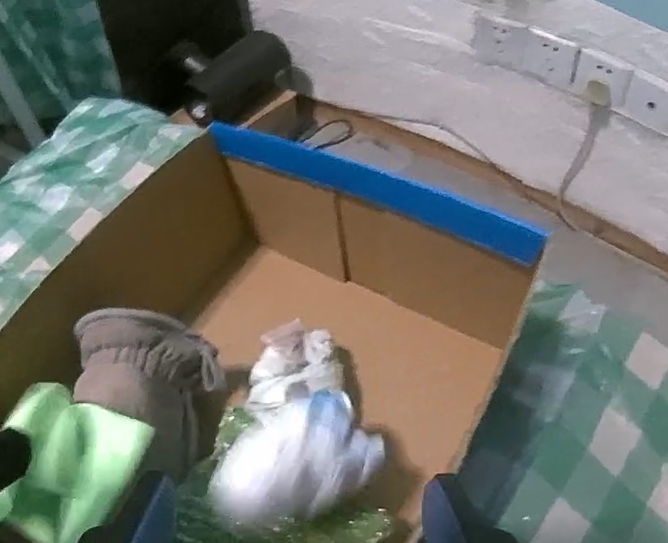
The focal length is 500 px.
<question>depth from camera for the surface at (137, 30)
Measure in centimeters. Format: JSON</question>
<answer>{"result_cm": 77.7}</answer>
<question>Distance from camera: which is greater, the surface at (602, 313) or the surface at (553, 116)? Format: JSON</question>
<answer>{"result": "surface at (553, 116)"}</answer>
<question>How far is the surface at (306, 290) located from the surface at (553, 116) in centimeters? Format: JSON</question>
<answer>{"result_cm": 61.9}</answer>
<question>Under 20 centimetres from the camera, the surface at (153, 272)? Format: JSON</question>
<answer>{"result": false}</answer>
<question>What depth does the camera see the surface at (502, 171) at in centimeters? Format: JSON</question>
<answer>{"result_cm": 90.3}</answer>
<question>The surface at (236, 220): more than 60 centimetres from the lens or not? Format: JSON</question>
<answer>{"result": false}</answer>
<question>Estimate the camera's range to the surface at (306, 290). Measure in centimeters. Format: JSON</question>
<answer>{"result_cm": 35.7}</answer>
<question>For the log: distance between the surface at (137, 30) and the surface at (236, 220) in centimeters? Format: JSON</question>
<answer>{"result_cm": 63.4}</answer>
